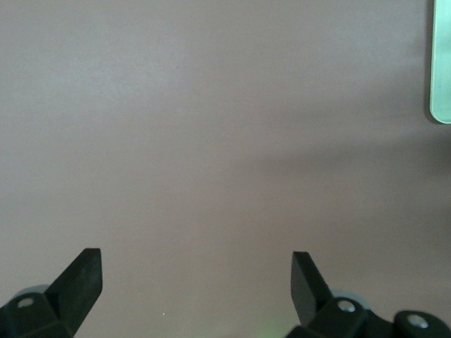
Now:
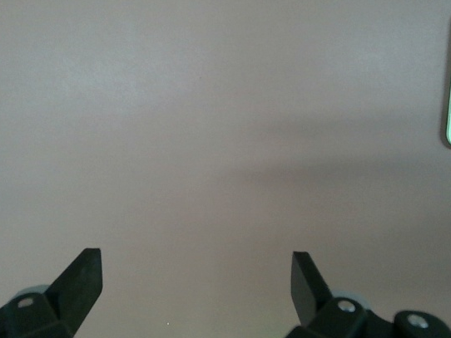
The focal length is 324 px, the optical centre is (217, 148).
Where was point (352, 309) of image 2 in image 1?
on the gripper
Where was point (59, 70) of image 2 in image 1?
[35, 68]
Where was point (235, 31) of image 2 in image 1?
[208, 18]
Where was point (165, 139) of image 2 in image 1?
[146, 132]
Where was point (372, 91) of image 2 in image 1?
[352, 70]
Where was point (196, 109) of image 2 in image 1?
[175, 99]
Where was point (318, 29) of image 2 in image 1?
[292, 10]
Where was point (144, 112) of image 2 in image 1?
[123, 106]
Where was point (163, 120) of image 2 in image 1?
[143, 113]
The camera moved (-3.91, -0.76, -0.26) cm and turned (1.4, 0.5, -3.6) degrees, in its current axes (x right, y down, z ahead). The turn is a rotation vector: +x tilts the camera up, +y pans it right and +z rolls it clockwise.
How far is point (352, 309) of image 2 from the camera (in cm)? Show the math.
Same point in image 1: it moves with the camera, so can't triangulate
Depth ≈ 10.2 cm
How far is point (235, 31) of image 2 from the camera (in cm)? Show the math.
Same point in image 1: (208, 18)
Lens distortion: small
Corrected for the turn = (208, 18) rotated by (-1.4, -0.5, 3.6) degrees = (213, 27)
Disparity in x = 213 − 235 = -22 px
Pixels from centre = 213 − 217 = -4 px
Depth = (focal length × move right − pixels from centre × move ahead) / disparity = (324 × (-3.91) − (-4) × (-0.26)) / (-22) = (-1266.84 − 1.04) / (-22) = -1267.88 / (-22) = 57.6 cm
